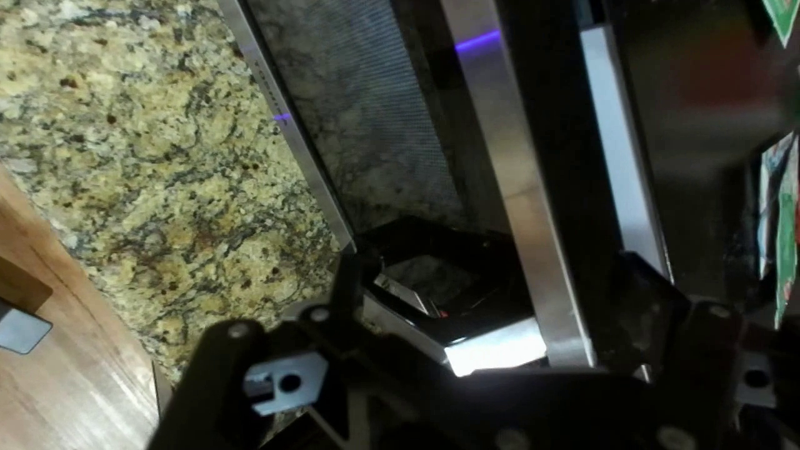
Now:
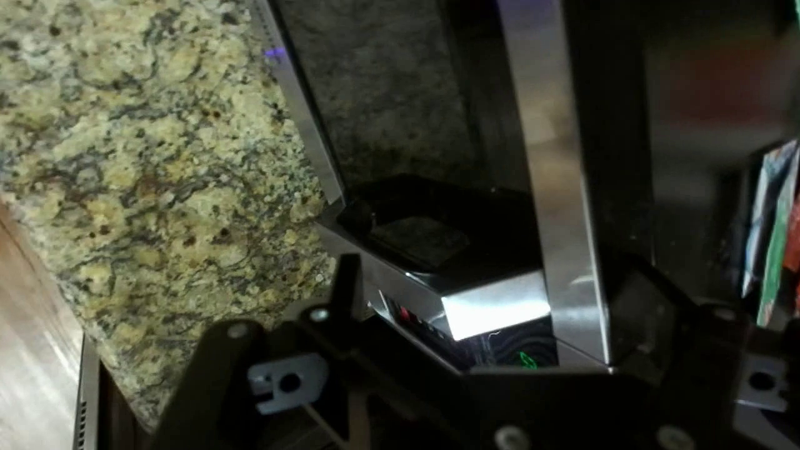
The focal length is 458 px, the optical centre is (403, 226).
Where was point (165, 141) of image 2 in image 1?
[214, 198]
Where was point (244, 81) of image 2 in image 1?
[275, 132]
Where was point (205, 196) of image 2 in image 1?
[254, 241]
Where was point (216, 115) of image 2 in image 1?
[255, 167]
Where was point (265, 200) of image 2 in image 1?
[307, 236]
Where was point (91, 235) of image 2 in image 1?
[162, 292]
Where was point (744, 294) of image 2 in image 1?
[761, 276]
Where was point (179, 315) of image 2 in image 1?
hidden
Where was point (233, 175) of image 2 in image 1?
[276, 218]
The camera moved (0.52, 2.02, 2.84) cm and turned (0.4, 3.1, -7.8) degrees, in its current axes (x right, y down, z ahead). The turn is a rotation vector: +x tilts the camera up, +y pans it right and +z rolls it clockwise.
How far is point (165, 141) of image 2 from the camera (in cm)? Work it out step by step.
Same point in image 1: (214, 198)
Lens distortion: small
Corrected for the turn = (214, 198) rotated by (-0.4, -3.1, 7.8) degrees = (190, 173)
Shift in y = 173 - 141 = 32 px
Pixels from centre = 173 - 226 = -53 px
Depth = (focal length · move down - pixels from centre · move ahead) / shift = (458 · 2.02 - (-53) · 2.84) / 32 = (925.16 - (-150.52)) / 32 = 1075.68 / 32 = 33.6 cm
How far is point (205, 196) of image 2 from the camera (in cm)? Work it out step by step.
Same point in image 1: (254, 241)
Lens distortion: small
Corrected for the turn = (254, 241) rotated by (-0.4, -3.1, 7.8) degrees = (225, 222)
Shift in y = 222 - 196 = 26 px
Pixels from centre = 222 - 226 = -4 px
Depth = (focal length · move down - pixels from centre · move ahead) / shift = (458 · 2.02 - (-4) · 2.84) / 26 = (925.16 - (-11.36)) / 26 = 936.52 / 26 = 36.0 cm
